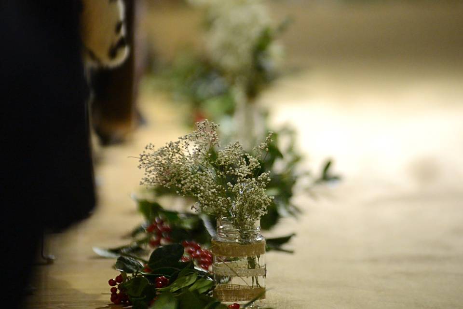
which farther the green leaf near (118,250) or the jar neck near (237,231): The green leaf
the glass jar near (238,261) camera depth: 113 centimeters
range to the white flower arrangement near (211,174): 117 centimeters
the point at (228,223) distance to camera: 115 centimeters
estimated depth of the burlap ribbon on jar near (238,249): 113 centimeters
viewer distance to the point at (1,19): 126 centimeters
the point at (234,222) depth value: 114 centimeters
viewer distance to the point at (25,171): 127 centimeters
